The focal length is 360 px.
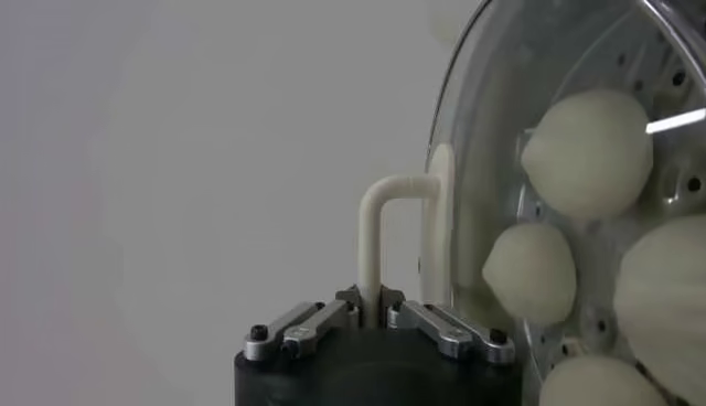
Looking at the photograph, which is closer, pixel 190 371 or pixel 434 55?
pixel 190 371

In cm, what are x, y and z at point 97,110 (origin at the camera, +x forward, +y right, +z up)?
(54.0, -38.7, 14.1)

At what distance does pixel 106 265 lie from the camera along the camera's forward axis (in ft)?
1.74

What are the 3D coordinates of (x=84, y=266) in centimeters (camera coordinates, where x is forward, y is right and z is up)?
(52.5, -39.5, -9.0)

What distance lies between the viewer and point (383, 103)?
0.59 meters

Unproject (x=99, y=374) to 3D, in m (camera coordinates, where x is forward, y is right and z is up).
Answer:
(0.517, -0.367, -0.244)

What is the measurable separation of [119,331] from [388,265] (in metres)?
0.41

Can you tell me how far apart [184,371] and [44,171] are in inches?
14.03

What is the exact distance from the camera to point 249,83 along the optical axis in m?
0.57

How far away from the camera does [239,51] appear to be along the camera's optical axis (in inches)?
22.45

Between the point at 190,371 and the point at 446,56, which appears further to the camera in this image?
the point at 446,56

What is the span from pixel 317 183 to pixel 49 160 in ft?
1.29

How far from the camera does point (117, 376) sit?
51.9 centimetres

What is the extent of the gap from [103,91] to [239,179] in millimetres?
241

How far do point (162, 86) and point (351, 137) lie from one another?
30.0 cm

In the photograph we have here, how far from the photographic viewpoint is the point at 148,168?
0.54 meters

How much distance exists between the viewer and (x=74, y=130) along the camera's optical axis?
21.03 inches

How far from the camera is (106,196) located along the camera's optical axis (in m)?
0.53

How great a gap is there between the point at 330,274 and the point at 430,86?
336mm

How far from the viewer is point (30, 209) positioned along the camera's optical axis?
1.704ft
